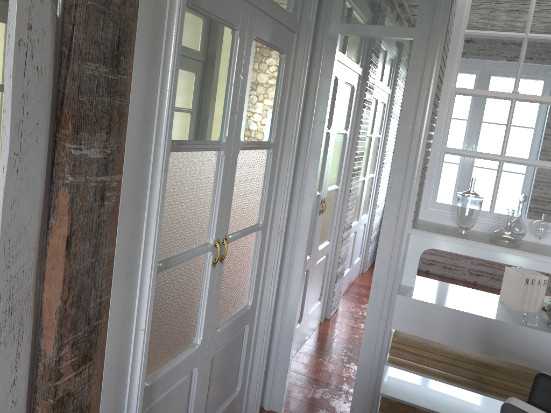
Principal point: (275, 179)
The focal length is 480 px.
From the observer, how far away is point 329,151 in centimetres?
332

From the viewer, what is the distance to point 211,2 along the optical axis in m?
1.59

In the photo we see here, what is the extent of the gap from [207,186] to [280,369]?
1.40 meters

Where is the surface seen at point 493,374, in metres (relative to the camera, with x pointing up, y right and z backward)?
(-0.94, 1.05, -2.30)

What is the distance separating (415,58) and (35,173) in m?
1.85

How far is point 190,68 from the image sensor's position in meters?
1.58

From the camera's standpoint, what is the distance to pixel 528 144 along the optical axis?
2490 millimetres

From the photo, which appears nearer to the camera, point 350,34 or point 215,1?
point 215,1

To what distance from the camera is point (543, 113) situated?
2.45 meters

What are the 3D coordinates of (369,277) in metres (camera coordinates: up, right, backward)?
(-1.12, 1.09, -5.50)

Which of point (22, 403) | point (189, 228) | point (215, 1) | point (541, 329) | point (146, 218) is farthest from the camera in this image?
point (541, 329)

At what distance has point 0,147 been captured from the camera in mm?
3689

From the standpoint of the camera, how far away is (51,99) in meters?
1.06

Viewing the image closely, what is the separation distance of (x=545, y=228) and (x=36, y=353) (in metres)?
2.27

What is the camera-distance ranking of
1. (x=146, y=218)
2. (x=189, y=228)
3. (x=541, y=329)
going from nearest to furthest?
(x=146, y=218), (x=189, y=228), (x=541, y=329)

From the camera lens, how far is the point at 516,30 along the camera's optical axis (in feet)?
8.11

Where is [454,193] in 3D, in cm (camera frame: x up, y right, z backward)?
(-7, 99, -264)

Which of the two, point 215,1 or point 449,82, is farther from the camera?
point 449,82

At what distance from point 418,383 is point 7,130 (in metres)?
2.49

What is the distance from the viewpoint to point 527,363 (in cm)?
224

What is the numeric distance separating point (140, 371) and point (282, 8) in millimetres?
1611

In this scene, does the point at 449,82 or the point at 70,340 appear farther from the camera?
the point at 449,82

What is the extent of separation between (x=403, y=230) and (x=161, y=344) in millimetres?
1301
